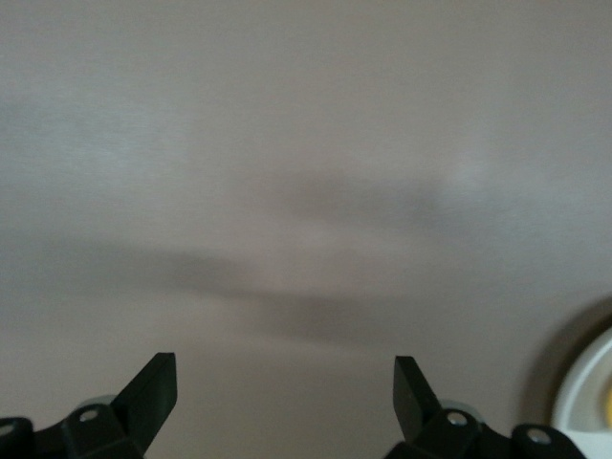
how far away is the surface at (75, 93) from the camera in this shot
approximately 226 millimetres

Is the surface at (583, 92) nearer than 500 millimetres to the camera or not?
yes

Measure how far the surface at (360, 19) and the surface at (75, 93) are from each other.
approximately 185 millimetres

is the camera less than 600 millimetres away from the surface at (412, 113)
yes

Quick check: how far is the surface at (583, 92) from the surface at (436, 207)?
approximately 134 millimetres

